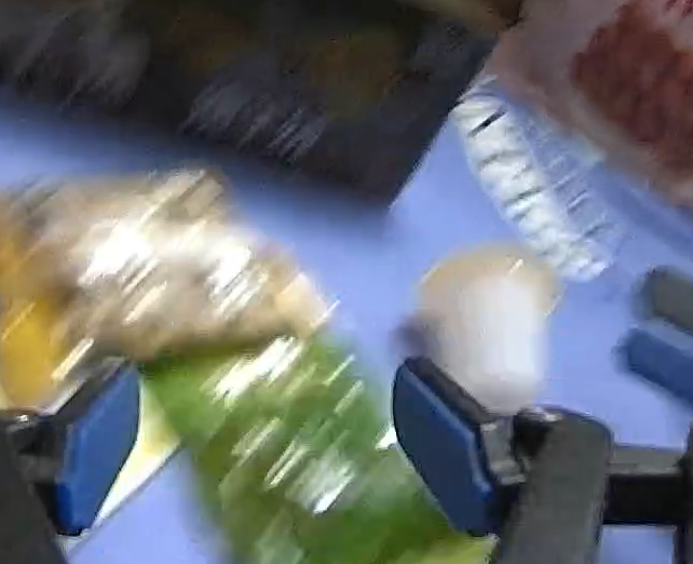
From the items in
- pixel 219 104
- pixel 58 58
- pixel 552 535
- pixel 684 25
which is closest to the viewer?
pixel 552 535

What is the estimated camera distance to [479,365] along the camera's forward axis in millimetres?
244

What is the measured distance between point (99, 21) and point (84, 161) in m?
0.046

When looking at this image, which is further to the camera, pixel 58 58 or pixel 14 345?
pixel 58 58

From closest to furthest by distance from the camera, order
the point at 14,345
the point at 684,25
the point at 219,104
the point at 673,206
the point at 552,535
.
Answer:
1. the point at 552,535
2. the point at 14,345
3. the point at 219,104
4. the point at 684,25
5. the point at 673,206

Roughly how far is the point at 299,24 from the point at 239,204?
65mm

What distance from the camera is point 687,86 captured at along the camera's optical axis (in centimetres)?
48.1

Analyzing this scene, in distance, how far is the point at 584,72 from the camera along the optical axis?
0.509 meters

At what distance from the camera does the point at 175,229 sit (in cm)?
21.9

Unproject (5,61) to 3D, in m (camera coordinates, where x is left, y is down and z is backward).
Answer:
(0.111, -0.071, -0.240)

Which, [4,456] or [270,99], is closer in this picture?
[4,456]

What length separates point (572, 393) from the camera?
0.297 m

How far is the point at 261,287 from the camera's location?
231 mm

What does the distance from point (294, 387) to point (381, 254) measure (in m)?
0.096

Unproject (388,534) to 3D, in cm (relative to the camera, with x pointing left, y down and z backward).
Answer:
(-1.1, 6.2, -19.3)

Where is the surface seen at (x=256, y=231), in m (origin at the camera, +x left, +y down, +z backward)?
(0.030, -0.017, -0.269)

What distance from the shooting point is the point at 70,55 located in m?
0.246

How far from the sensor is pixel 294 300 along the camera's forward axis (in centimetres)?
23.9

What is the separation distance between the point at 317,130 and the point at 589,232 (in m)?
0.180

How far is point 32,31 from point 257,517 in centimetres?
16.6

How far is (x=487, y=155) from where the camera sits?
0.422 metres
